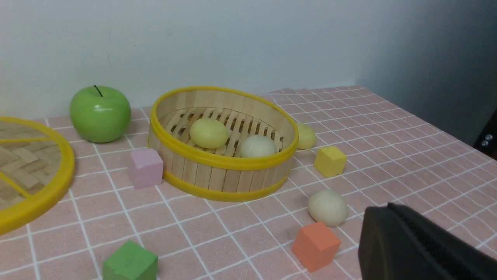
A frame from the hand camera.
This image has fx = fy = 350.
Width of the steamer basket please.
about 20.0 cm
How far is the off-white bun at (328,207) away from the steamer basket at (217,176)?
about 14.5 cm
Camera distance of the steamer basket?
about 43.6 cm
